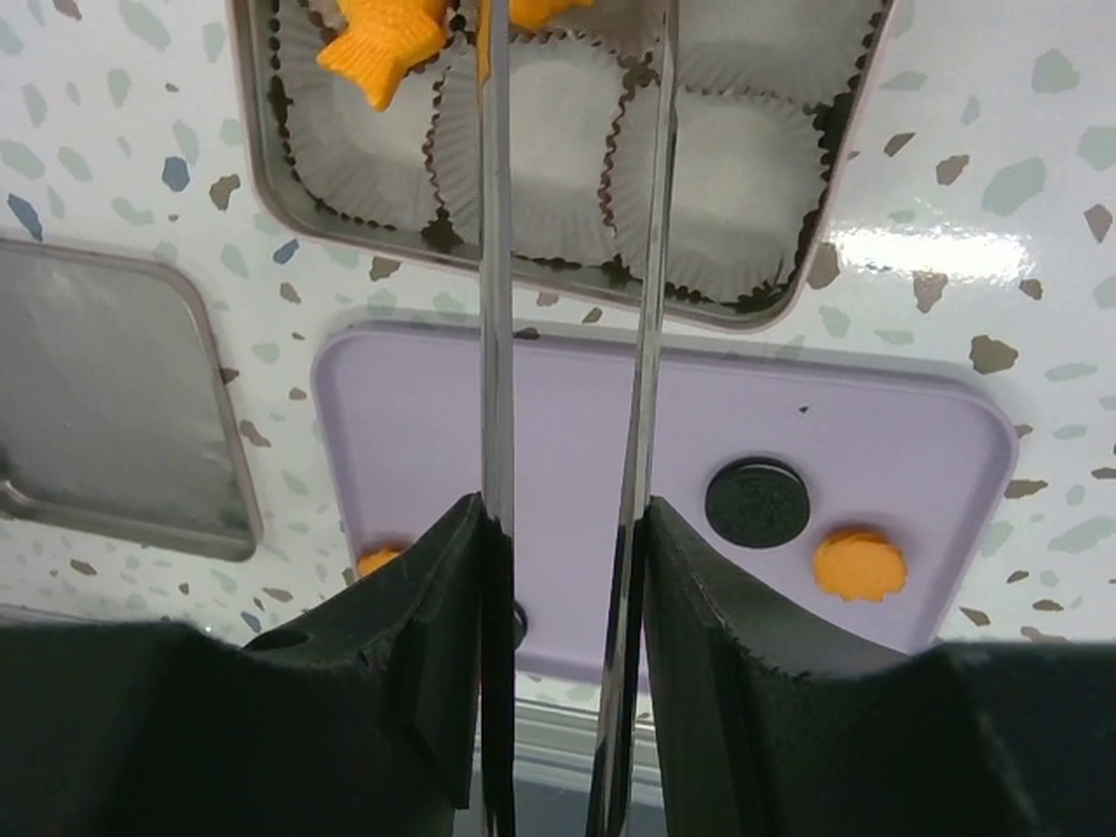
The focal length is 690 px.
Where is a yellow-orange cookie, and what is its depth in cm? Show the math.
Pixel: (858, 565)
Edge pixels: (815, 565), (904, 565)
Apparent span = 904 - 815 = 89 px
Physical span ≈ 3.8 cm
Depth = focal length * physical span / apparent span = 690 * 3.8 / 89 = 29.5 cm
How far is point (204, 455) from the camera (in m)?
0.379
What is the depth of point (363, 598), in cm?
8.9
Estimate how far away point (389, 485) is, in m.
0.362
